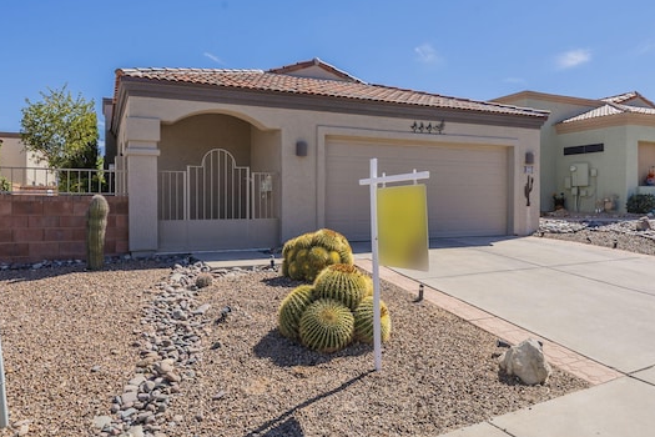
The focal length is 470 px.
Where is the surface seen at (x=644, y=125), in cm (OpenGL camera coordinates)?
(1353, 397, -1924)

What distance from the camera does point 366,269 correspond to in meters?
8.30

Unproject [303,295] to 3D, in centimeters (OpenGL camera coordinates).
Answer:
(-25, -83, -511)

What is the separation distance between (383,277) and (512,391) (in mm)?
3765

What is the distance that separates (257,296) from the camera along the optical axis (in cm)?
652

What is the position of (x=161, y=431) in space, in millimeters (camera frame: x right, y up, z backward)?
(-1188, -1525, -3470)

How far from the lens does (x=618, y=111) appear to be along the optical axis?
19726 millimetres

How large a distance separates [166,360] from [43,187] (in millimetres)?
14176

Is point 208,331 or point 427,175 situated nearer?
point 427,175

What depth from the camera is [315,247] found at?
7.16 metres

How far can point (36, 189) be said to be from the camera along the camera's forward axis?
16.2 m

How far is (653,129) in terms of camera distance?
1941 cm

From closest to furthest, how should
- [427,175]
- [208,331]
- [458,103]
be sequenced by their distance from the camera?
[427,175], [208,331], [458,103]

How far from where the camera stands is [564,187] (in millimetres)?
21760

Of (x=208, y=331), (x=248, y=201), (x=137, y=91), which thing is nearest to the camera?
(x=208, y=331)

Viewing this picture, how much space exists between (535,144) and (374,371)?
1188cm

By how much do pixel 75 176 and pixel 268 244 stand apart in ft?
39.8

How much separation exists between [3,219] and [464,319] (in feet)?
28.1

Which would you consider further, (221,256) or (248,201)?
(248,201)

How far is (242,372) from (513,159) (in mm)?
11663

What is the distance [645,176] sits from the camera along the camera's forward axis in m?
20.1

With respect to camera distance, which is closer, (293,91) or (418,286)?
(418,286)

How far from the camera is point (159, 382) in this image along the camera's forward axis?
4.17 meters
